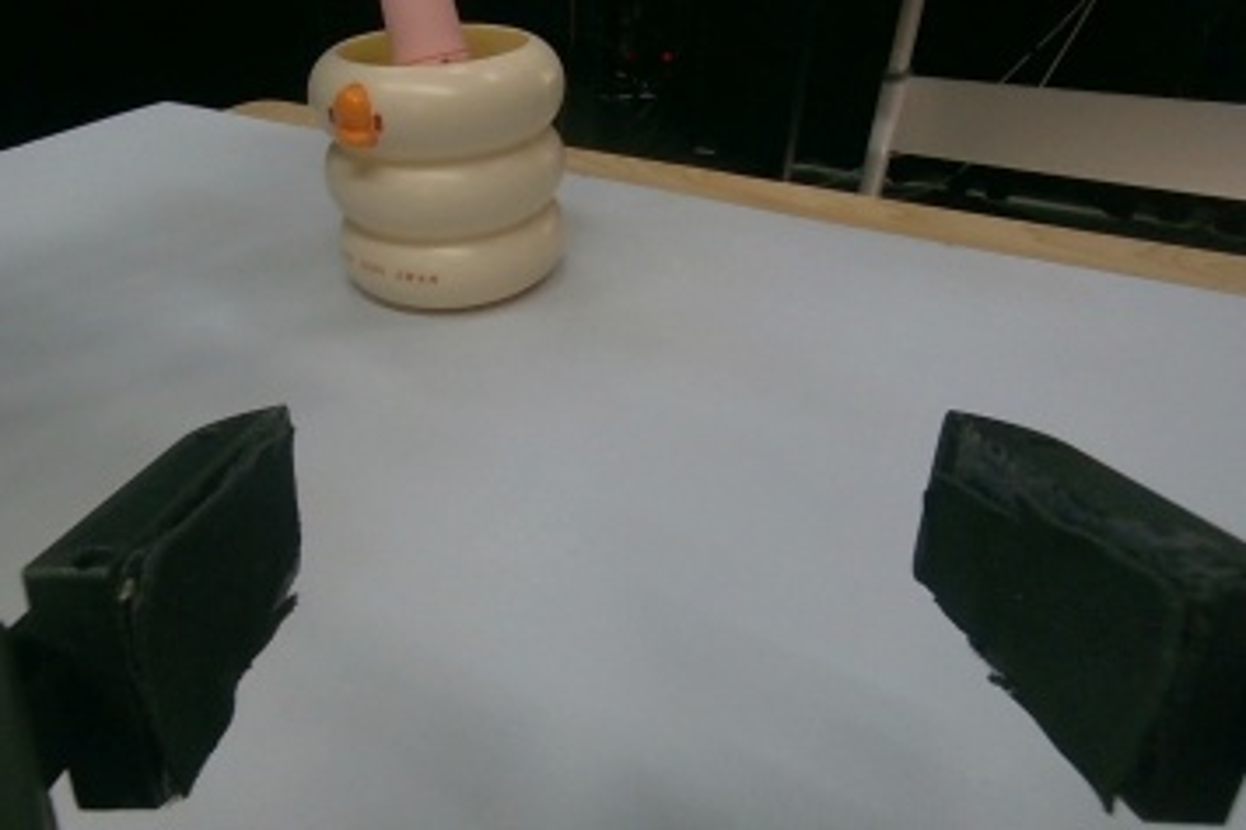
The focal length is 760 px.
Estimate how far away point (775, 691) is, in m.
0.18
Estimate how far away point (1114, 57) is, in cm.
149.3
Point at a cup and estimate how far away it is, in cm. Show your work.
Location: (439, 162)
Edge pixels: (437, 57), (437, 309)
Apparent span = 309 - 57 = 252 px
Physical span: about 9.6 cm
Depth = focal length * physical span / apparent span = 760 * 9.6 / 252 = 29.0 cm
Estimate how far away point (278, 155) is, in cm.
50.9
